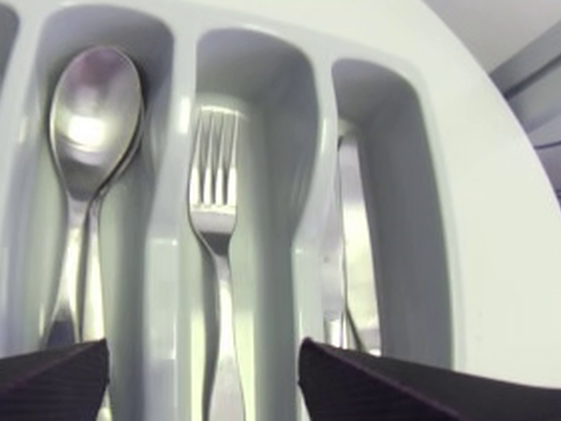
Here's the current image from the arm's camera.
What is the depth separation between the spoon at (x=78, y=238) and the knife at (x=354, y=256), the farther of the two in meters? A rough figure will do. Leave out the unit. 0.06
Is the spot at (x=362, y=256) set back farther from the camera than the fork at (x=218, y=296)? yes
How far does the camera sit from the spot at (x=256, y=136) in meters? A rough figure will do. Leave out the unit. 0.23
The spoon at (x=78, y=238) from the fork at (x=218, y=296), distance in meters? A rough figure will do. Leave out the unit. 0.07
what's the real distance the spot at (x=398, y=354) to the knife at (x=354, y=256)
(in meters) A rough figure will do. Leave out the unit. 0.06
